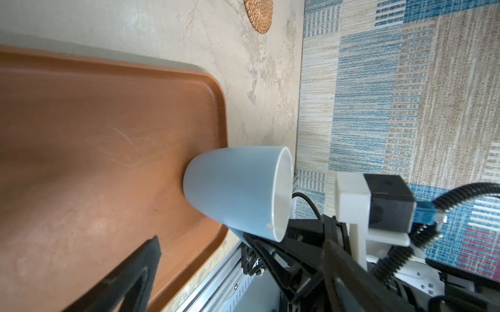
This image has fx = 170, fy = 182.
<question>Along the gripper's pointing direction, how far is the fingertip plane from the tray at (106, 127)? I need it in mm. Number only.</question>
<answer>66</answer>
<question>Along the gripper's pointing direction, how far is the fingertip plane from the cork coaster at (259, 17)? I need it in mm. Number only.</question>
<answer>301</answer>
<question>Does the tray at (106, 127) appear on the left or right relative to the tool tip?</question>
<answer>left</answer>
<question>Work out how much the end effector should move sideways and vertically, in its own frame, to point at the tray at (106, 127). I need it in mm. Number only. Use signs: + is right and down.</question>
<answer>[-99, -43]</answer>
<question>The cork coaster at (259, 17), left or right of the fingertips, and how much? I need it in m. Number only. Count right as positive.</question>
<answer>+0.038</answer>
